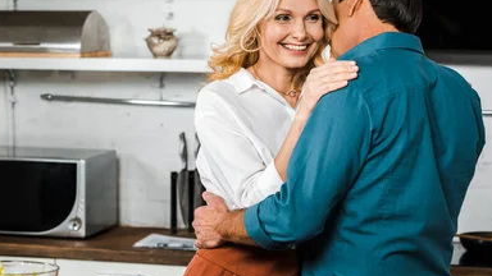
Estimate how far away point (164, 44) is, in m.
4.301
